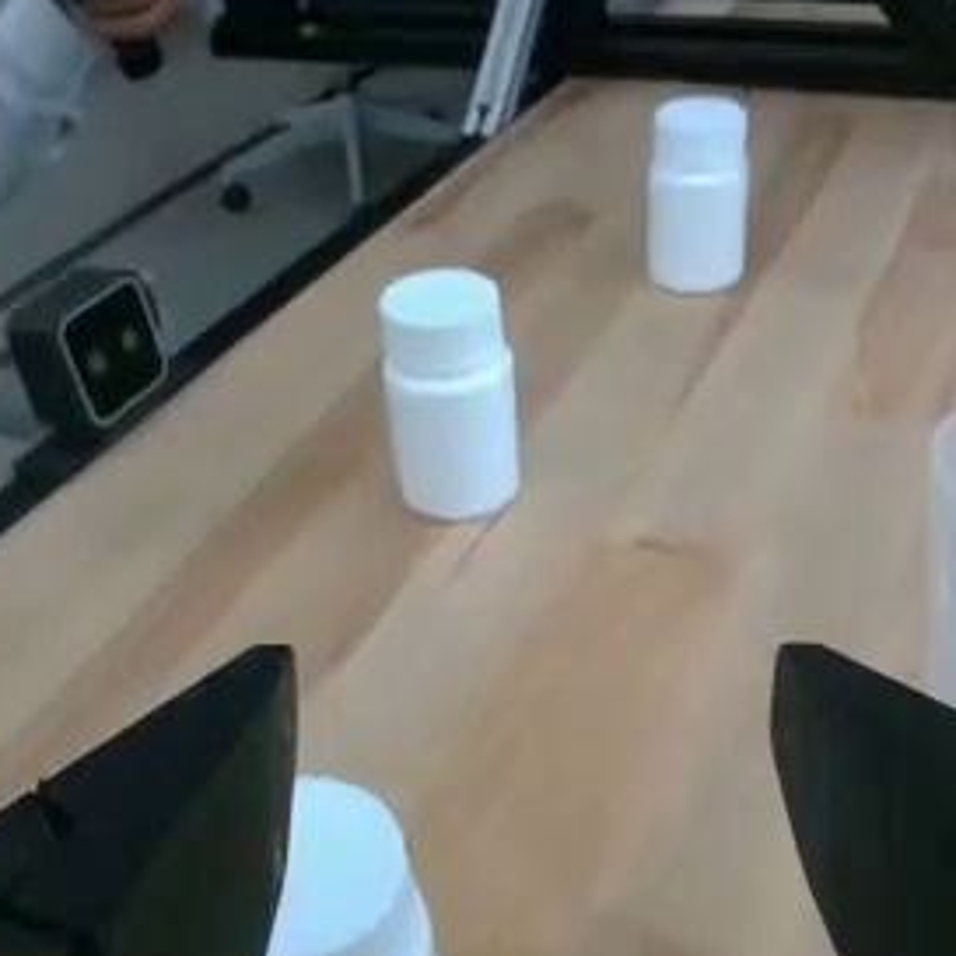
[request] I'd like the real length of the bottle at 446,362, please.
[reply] Roughly 7.8 cm
